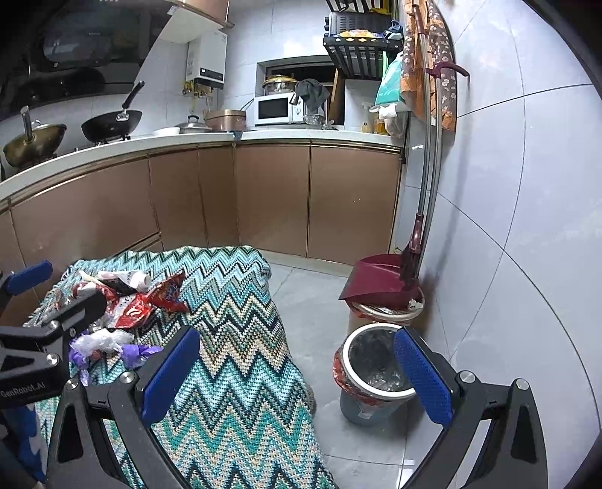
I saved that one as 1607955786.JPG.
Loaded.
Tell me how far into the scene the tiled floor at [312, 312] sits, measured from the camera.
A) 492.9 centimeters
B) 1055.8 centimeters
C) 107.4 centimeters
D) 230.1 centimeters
C)
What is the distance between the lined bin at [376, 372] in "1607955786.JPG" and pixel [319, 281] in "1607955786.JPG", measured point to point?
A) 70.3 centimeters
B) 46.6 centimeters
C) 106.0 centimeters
A)
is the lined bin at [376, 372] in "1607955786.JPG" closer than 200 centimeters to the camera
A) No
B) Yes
B)
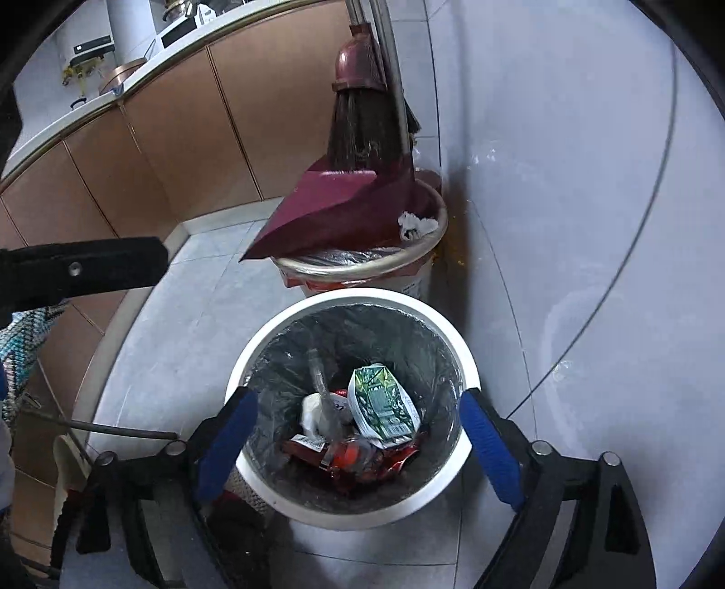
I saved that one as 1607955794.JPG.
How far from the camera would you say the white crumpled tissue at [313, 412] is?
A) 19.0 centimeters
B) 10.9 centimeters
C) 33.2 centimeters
C)
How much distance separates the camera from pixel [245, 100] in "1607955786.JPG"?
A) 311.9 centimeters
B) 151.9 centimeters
B)
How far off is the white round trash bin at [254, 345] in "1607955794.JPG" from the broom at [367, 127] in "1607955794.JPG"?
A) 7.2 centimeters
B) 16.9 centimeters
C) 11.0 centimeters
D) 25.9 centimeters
D)
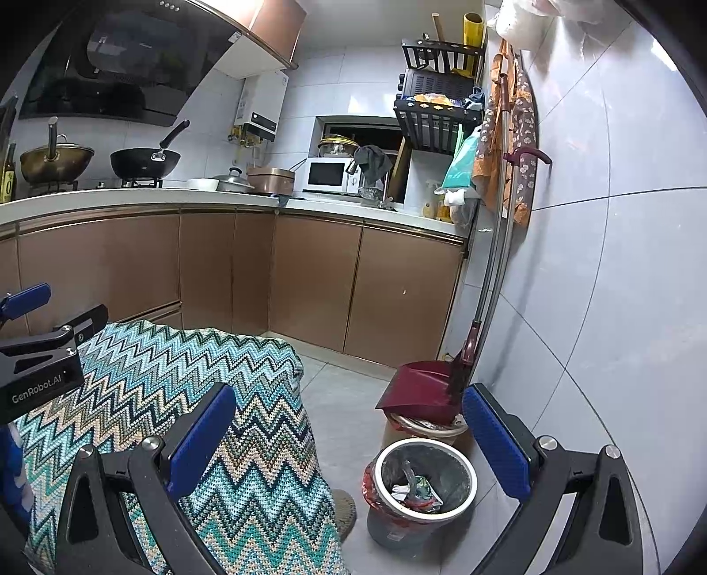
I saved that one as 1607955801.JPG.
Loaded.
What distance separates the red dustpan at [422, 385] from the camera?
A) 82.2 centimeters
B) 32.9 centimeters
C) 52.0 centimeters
A)
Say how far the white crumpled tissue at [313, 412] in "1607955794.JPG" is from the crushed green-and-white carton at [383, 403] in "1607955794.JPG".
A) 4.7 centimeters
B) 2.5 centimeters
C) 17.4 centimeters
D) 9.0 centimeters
D)
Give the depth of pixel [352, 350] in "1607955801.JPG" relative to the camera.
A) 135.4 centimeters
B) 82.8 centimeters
A)
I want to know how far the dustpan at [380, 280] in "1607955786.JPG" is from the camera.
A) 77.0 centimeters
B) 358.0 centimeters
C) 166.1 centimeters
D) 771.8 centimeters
A)
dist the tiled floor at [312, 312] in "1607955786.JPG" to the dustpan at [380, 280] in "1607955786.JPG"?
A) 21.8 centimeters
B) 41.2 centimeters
B)
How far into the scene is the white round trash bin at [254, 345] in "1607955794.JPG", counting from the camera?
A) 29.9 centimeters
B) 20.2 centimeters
A)
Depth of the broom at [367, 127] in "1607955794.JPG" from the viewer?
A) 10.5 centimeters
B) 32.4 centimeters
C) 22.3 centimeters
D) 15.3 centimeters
C)
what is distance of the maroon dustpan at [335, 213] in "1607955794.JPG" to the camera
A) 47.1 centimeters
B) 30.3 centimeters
B)
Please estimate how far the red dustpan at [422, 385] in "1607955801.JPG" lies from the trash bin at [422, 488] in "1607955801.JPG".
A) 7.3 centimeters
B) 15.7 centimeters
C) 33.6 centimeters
C)
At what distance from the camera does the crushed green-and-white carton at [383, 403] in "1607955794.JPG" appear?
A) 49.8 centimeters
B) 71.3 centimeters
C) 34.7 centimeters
C)
